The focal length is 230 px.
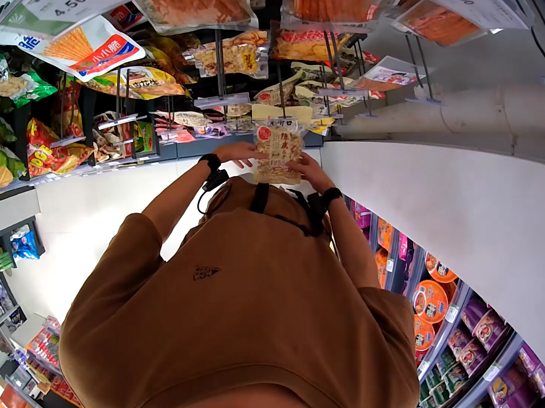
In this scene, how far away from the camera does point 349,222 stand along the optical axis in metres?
0.515

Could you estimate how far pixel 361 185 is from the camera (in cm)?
89.7

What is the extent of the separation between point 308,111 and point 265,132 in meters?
0.143

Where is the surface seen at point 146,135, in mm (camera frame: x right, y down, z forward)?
(-572, -318, 912)

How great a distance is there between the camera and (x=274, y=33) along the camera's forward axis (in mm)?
387

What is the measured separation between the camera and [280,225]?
0.439 m

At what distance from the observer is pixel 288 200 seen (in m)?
0.566

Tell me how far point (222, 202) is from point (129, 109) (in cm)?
65.8

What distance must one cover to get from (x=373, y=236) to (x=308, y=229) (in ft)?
2.648

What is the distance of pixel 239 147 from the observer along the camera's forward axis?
59.0cm

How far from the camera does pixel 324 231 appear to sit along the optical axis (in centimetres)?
56.1

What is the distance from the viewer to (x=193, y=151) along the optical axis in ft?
4.245

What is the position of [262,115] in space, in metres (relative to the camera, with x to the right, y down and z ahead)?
(-0.027, -0.260, 0.646)

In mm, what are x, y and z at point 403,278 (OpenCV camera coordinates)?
(646, 359, 956)

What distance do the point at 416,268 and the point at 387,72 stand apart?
73.3 centimetres

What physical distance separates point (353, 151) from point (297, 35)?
0.627m

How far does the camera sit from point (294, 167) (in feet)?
2.246
